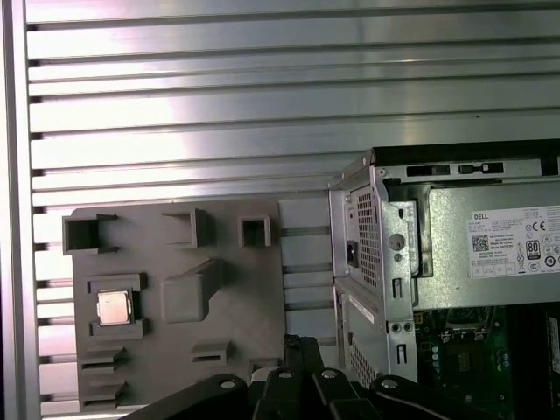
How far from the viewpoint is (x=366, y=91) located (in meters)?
0.381

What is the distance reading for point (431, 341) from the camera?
1.158 feet

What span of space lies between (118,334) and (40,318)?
0.094 meters

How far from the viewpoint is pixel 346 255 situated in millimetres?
359

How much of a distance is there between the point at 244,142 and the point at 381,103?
0.517 ft

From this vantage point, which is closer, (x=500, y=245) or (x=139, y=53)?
(x=500, y=245)

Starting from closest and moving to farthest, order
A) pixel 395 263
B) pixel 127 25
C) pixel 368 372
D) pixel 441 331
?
1. pixel 395 263
2. pixel 368 372
3. pixel 441 331
4. pixel 127 25

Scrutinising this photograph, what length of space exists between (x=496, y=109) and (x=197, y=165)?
339 mm

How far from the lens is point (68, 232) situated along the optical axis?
0.325 metres

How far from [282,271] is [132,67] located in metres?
0.276

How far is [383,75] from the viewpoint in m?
0.383

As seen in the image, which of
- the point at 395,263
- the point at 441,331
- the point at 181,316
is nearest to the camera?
the point at 395,263

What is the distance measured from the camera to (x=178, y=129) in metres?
0.375

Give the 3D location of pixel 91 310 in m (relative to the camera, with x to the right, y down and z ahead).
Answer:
(-0.197, 0.100, 0.357)

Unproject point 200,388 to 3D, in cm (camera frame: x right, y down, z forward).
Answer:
(-2.3, 5.1, 10.0)

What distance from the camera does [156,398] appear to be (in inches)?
14.03

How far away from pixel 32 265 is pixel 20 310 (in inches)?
1.93

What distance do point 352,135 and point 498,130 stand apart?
0.165 m

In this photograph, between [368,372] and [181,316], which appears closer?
[181,316]

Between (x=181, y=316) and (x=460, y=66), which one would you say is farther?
(x=460, y=66)

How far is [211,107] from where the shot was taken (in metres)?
0.377

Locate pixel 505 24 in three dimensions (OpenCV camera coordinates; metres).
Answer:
(0.255, -0.216, 0.388)

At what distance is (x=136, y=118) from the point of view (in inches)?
14.74
